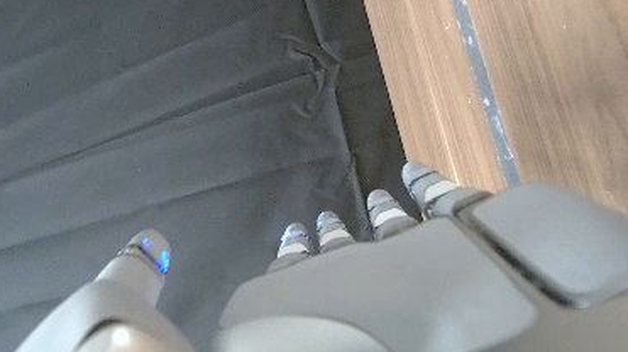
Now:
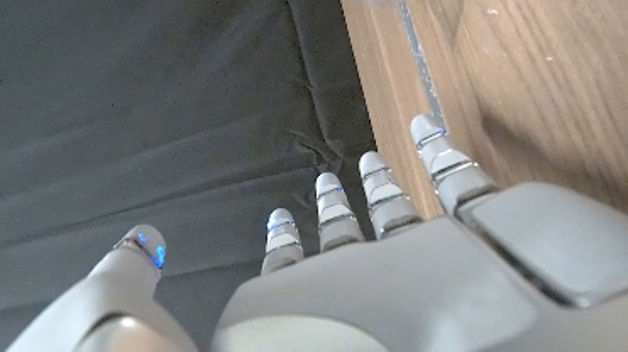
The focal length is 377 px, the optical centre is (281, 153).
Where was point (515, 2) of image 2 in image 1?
out of view
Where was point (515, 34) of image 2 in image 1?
out of view
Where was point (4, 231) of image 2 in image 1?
out of view
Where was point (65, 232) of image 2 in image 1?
[57, 166]
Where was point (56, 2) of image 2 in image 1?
out of view
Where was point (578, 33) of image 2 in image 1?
out of view
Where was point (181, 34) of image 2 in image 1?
out of view
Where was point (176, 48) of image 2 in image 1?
out of view
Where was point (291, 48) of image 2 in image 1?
out of view
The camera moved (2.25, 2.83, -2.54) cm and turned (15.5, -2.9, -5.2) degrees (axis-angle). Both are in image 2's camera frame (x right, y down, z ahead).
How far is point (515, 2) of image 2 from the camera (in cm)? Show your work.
Match in image 1: out of view, so can't triangulate
Depth by eye ≈ 15.8 cm
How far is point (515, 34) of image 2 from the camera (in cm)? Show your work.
Match in image 1: out of view, so can't triangulate
Depth by eye ≈ 16.2 cm
